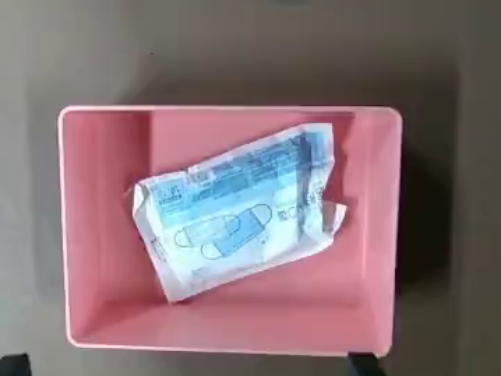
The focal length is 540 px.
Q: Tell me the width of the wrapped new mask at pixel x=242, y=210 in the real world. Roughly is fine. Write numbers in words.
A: thirteen centimetres
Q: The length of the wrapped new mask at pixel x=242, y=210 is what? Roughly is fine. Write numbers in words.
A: twenty-one centimetres
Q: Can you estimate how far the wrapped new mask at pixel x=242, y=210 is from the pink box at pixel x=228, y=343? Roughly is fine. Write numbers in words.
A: fourteen centimetres
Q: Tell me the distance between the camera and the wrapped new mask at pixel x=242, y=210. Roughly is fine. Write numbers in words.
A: fifty-nine centimetres
